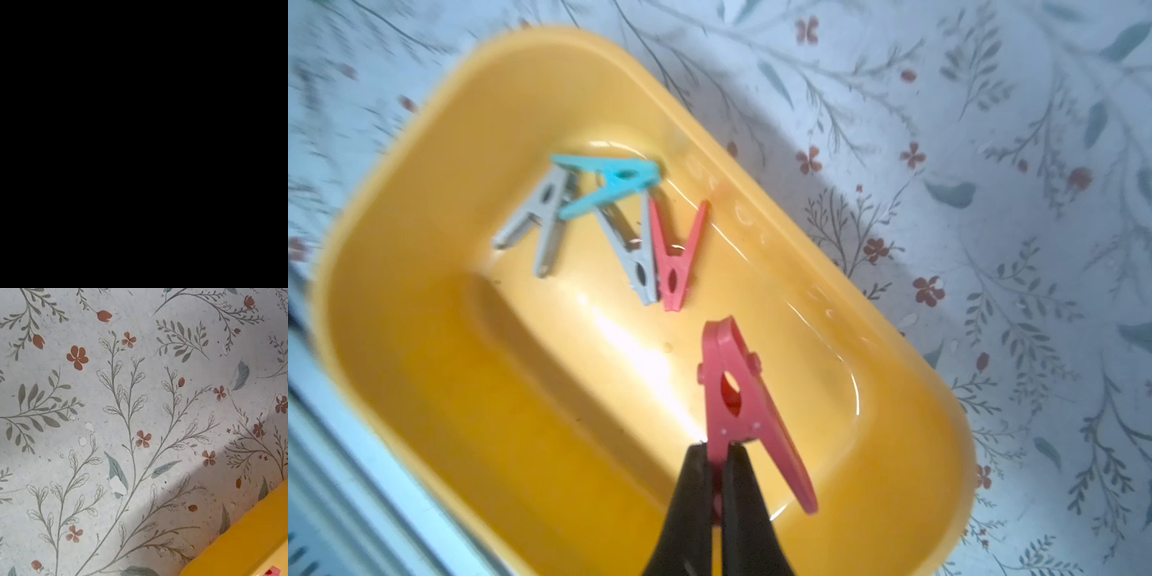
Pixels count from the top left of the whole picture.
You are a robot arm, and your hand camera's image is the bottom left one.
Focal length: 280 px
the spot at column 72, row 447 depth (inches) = 8.3
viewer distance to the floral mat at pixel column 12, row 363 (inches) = 7.7
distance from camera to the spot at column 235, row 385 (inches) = 10.9
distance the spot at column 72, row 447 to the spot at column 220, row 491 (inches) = 5.4
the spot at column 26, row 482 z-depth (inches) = 7.6
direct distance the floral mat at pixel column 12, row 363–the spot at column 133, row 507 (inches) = 5.6
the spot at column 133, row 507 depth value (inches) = 8.9
